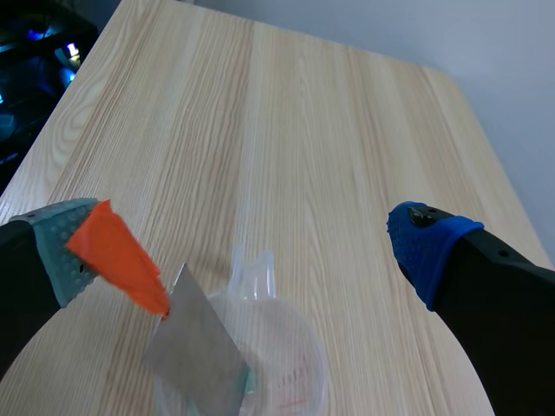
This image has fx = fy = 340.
Find the distance between the surface at column 48, row 342 and the camera. Report lengths in centimetres.
24.2 centimetres
Find the distance between the orange tape tag at column 114, row 255 and the camera. Report lengths in centimetres.
8.8 centimetres
Find the distance between the surface at column 83, row 263 and the camera. Report lengths in centimetres.
9.6 centimetres
Find the distance between the surface at column 149, row 189 and the camera. Report lengths in centimetres.
33.8 centimetres
Find the distance between the surface at column 459, row 40 and the camera. Report lengths in centimetres.
60.0 centimetres
Find the distance between the surface at column 377, row 32 and the camera. Report lengths in centimetres.
66.4 centimetres
Between the surface at column 322, row 328 and the surface at column 501, row 263, which is nearer the lens?
the surface at column 501, row 263
In the actual world, the orange tape tag at column 114, row 255 is how far from the surface at column 501, row 263, in centimetres?
9.2 centimetres
